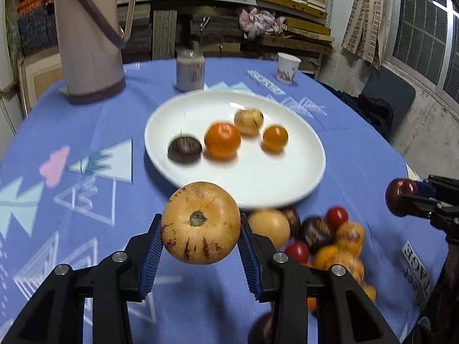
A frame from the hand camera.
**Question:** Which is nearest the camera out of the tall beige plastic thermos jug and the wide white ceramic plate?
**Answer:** wide white ceramic plate

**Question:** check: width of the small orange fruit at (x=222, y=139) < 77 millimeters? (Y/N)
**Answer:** Y

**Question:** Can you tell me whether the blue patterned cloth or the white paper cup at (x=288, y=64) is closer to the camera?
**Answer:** blue patterned cloth

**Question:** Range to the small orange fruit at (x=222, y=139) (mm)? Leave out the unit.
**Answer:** 244

